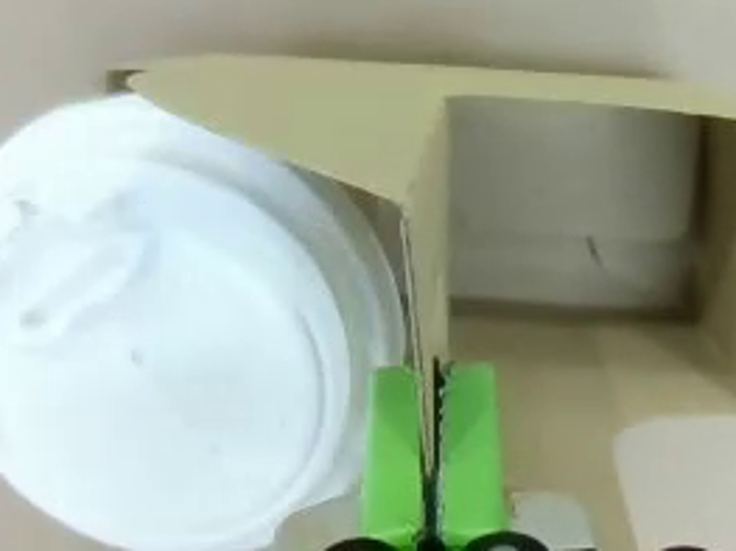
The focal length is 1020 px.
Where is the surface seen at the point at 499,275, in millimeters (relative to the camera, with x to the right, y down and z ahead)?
(50, 0, 385)

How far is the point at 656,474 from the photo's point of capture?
403 mm

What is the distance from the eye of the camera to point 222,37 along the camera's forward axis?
1.240ft

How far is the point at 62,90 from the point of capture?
1.279 feet

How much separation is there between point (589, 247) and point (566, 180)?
2.7 cm

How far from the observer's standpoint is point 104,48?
0.384m

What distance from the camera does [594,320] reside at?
384mm

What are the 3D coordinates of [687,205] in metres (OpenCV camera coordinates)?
(0.120, -0.025, 0.370)

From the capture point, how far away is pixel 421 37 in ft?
1.214

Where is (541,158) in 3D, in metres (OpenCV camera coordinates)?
(0.065, -0.043, 0.373)

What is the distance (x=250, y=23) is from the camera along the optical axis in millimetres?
376

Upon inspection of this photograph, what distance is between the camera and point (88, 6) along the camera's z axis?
1.249 ft

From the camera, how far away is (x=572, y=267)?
1.253ft
